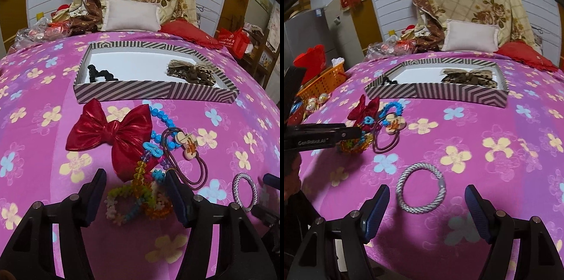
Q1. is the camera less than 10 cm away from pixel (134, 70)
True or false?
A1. False.

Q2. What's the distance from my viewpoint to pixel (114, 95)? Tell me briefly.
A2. Around 19.0 cm.

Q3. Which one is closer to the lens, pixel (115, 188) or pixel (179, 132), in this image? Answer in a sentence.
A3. Pixel (115, 188) is closer.

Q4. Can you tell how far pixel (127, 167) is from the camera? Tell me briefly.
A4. About 13.3 cm from the camera.

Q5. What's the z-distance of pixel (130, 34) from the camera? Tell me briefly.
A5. About 44.9 cm.

